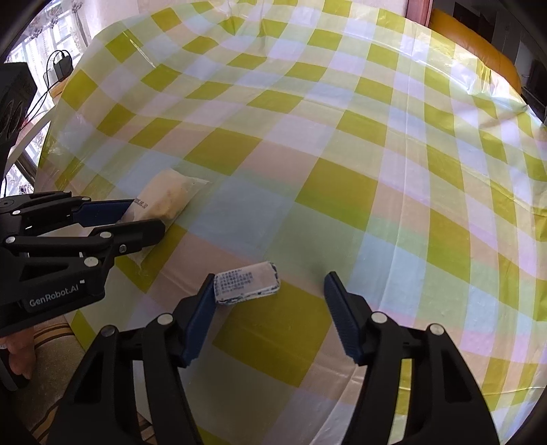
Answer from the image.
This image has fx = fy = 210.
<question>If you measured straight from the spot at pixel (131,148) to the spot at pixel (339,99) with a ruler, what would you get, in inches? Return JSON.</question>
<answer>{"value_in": 10.8}</answer>
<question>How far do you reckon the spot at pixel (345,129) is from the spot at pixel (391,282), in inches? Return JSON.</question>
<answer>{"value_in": 6.5}</answer>
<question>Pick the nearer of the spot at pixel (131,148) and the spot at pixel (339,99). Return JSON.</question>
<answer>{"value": "spot at pixel (131,148)"}</answer>
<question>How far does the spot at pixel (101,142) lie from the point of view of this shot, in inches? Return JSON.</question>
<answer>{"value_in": 8.5}</answer>
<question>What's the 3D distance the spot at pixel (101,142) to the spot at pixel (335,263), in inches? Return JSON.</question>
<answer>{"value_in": 13.3}</answer>
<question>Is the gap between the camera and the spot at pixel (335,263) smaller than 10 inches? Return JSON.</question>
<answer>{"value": true}</answer>
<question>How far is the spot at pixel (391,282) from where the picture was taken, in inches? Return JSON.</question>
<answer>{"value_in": 4.8}</answer>
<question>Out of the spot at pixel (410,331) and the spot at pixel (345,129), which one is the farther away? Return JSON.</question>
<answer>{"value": "spot at pixel (345,129)"}</answer>
